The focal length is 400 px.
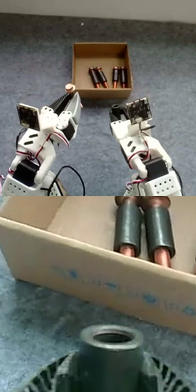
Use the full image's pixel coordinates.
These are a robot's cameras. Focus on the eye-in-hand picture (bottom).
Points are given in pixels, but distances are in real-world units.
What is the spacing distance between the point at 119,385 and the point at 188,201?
212 millimetres

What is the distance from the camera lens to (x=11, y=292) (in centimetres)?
25.9

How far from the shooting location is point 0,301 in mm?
255

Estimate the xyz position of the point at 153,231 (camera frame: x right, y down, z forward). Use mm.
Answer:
(36, -41, 257)

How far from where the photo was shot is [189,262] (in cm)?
26.0

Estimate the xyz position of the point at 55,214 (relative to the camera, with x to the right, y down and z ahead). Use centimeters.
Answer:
(-3.0, -5.7, 29.1)

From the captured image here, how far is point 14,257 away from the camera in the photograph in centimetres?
23.8

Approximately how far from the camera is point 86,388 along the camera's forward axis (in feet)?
0.375

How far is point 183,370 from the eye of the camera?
0.222m

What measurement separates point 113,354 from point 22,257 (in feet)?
0.459

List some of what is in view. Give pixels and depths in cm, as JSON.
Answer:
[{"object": "cardboard box", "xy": [131, 290], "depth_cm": 21.9}]

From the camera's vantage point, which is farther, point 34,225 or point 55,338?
point 34,225

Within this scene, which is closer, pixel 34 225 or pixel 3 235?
pixel 3 235

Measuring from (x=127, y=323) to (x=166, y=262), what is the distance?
0.046 meters

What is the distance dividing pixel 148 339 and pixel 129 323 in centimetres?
1.5

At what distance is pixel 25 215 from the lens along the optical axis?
252 millimetres

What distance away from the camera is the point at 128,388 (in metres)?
0.113
